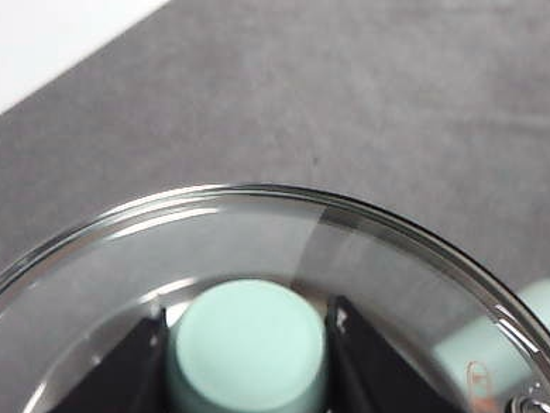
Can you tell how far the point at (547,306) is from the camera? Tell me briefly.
Roughly 27.8 centimetres from the viewpoint.

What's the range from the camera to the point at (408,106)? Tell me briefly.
The depth is 58.2 centimetres.

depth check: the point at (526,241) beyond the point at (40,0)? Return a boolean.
False

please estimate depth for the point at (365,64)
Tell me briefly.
63.4 centimetres.

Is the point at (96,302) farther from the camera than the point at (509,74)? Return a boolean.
False

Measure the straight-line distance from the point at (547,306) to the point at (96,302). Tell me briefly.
I'd say 19.2 centimetres.

